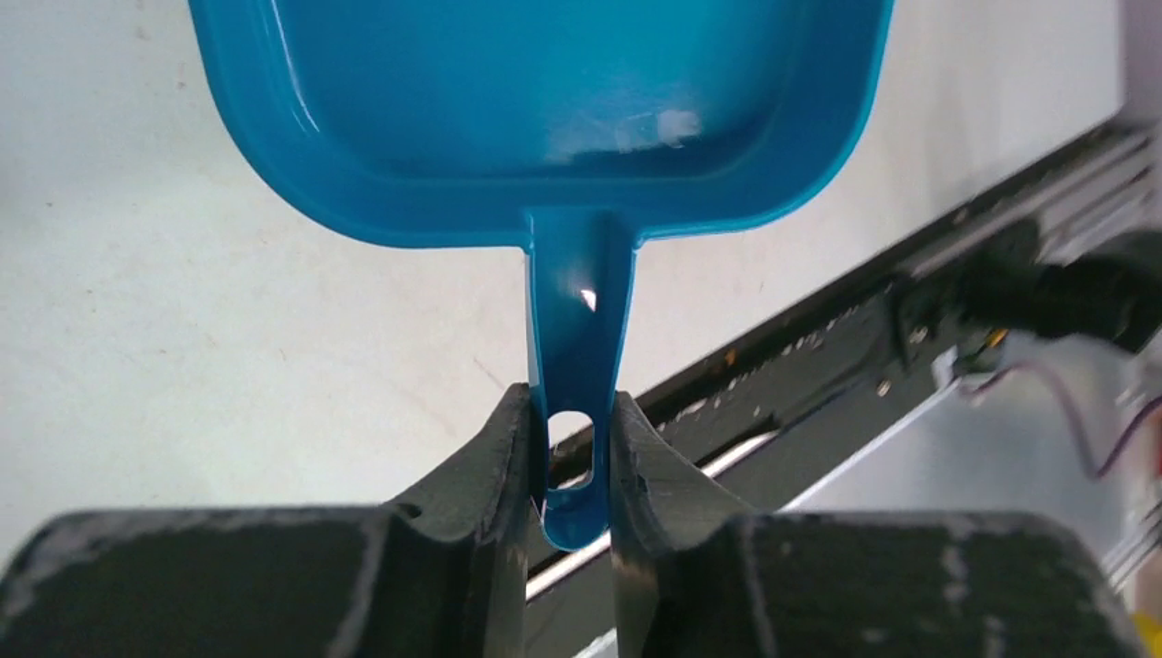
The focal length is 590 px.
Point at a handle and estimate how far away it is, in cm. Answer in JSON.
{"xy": [583, 236], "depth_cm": 11.5}
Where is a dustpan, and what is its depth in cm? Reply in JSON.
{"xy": [562, 129], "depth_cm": 12.1}
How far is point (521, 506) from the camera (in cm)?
7.6
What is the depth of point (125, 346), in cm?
25.9
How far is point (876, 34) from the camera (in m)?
0.109
